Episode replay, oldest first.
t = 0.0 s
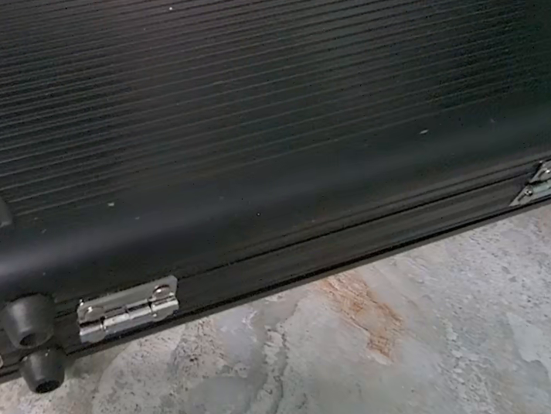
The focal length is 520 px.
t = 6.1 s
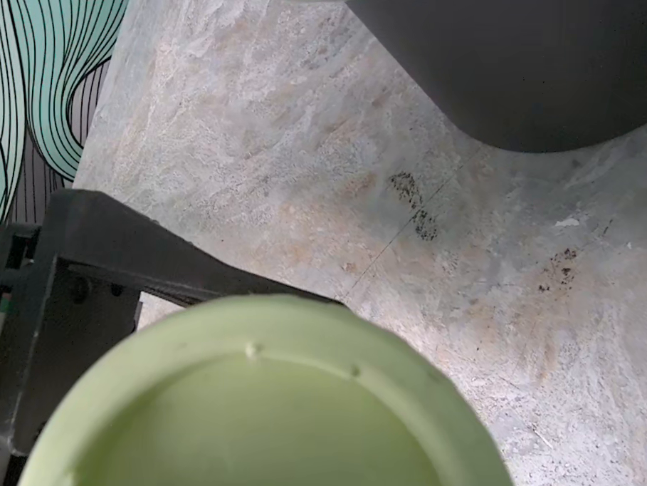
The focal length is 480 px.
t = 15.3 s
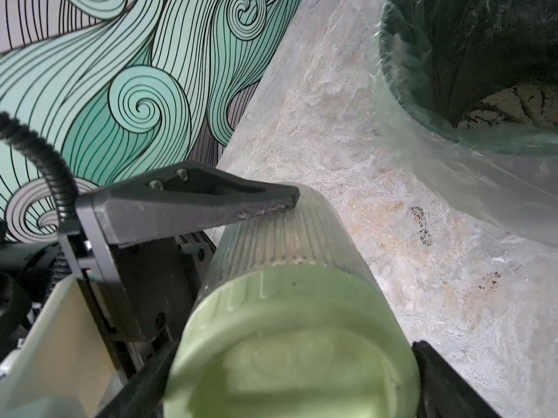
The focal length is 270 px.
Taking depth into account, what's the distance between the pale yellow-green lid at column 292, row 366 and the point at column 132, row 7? 63.6 cm
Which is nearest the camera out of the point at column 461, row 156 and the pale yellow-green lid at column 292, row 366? The pale yellow-green lid at column 292, row 366
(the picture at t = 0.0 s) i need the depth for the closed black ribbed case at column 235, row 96 18.8 cm
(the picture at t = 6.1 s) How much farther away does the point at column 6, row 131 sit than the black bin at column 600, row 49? 36.9 cm
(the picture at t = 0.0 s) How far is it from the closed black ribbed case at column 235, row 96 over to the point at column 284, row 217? 4.6 cm
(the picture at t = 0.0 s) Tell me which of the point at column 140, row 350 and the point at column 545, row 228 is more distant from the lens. The point at column 545, row 228
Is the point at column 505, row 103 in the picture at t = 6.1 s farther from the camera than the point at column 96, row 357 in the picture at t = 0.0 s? Yes
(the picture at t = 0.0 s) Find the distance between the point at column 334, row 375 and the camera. 20.6 cm
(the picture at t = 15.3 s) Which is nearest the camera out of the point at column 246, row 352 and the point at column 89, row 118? The point at column 246, row 352
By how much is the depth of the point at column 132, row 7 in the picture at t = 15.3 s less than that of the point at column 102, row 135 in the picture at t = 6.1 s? 9.2 cm
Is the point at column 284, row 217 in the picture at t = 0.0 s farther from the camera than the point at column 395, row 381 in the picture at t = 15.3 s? Yes
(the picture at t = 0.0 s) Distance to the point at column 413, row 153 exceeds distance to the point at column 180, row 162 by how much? 3.0 cm
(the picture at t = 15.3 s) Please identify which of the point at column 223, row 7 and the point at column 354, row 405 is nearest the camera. The point at column 354, row 405
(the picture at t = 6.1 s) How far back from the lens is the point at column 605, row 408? 27.6 cm
